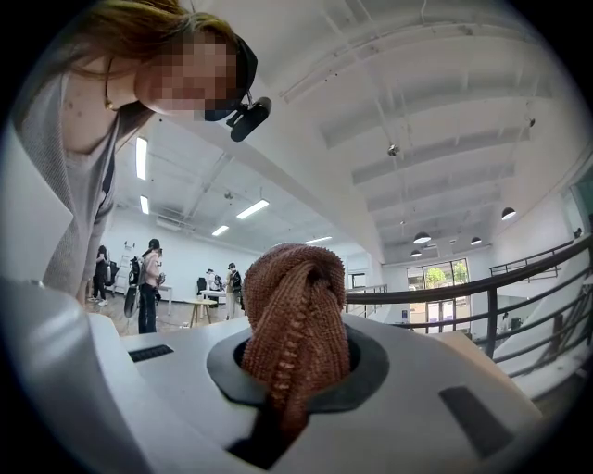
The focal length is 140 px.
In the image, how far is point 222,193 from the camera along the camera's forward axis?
396.3 cm

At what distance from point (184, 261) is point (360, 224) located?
23.716 ft

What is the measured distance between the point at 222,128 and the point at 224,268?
7168 millimetres

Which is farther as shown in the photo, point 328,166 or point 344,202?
point 344,202

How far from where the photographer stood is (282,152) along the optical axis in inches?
53.96

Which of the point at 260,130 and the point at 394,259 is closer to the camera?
the point at 260,130

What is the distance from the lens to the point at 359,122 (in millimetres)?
2000

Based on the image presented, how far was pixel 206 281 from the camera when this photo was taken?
5.874 m

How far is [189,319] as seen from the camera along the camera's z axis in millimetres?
3251

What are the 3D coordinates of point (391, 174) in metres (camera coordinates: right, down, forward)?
(2.386, -1.719, 3.112)

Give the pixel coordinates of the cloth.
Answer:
(296, 305)

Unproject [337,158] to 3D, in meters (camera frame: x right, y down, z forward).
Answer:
(0.844, -1.840, 2.865)

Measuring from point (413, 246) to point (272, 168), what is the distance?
25.137 ft

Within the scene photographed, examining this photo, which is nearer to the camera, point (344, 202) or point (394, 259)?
point (344, 202)

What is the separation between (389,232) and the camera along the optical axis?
5.741 metres

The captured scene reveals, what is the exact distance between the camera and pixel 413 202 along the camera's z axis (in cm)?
386.6

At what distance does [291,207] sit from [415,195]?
162.85 inches

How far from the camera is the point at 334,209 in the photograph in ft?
7.181
